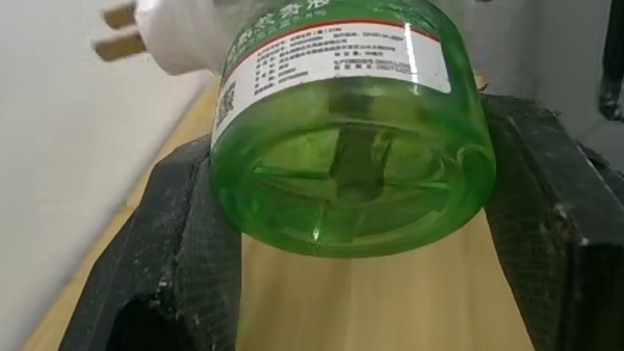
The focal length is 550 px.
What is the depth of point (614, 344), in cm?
6.4
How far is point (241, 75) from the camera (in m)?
0.083
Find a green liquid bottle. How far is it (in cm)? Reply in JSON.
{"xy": [329, 183], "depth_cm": 8.3}
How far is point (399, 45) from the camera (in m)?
0.078
